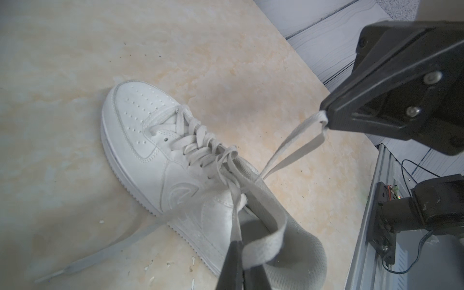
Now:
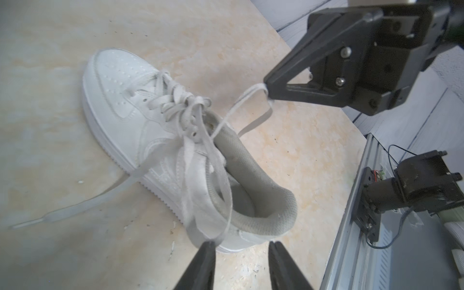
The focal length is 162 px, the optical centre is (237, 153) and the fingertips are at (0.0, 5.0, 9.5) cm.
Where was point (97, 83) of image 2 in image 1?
[117, 120]
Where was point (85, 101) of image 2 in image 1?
[104, 138]
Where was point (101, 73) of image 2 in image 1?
[120, 110]
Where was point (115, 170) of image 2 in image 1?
[134, 205]
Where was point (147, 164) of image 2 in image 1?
[171, 214]
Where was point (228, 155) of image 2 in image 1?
[250, 194]
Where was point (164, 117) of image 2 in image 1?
[187, 160]
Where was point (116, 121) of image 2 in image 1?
[137, 160]
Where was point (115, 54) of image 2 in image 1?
[134, 87]
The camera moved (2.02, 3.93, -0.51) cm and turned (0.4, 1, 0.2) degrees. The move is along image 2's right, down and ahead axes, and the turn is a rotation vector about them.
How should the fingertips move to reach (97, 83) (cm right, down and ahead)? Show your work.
In image 1: (117, 120)
Lens distortion: small
Corrected for the turn = (117, 120) rotated by (-0.4, -1, -0.2) degrees = (113, 121)
Disparity in y = 121 - 83 = 38 px
Pixels from centre = 121 - 153 = -32 px
Depth = (focal length × move down - pixels from centre × move ahead) / disparity = (162 × 3.93 - (-32) × (-0.51)) / 38 = (636.66 - 16.32) / 38 = 620.34 / 38 = 16.3 cm
Right of the camera ≈ -14.1 cm
Down from the camera ≈ -6.6 cm
From the fingertips = (right, down, depth) - fingertips = (-14.1, -6.6, 16.3) - (0.0, 5.0, 9.5) = (-14.1, -11.6, 6.8) cm
Would the fingertips close on that exact spot? no
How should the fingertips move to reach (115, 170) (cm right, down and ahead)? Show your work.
In image 1: (134, 205)
Lens distortion: small
Corrected for the turn = (134, 205) rotated by (-0.4, -1, -0.2) degrees = (130, 207)
Disparity in y = 207 - 170 = 37 px
Pixels from centre = 207 - 153 = 54 px
Depth = (focal length × move down - pixels from centre × move ahead) / disparity = (162 × 3.93 - 54 × (-0.51)) / 37 = (636.66 - (-27.54)) / 37 = 664.2 / 37 = 18.0 cm
Right of the camera ≈ -13.6 cm
Down from the camera ≈ 1.7 cm
From the fingertips = (right, down, depth) - fingertips = (-13.6, 1.7, 18.0) - (0.0, 5.0, 9.5) = (-13.6, -3.3, 8.5) cm
Would the fingertips close on that exact spot? no
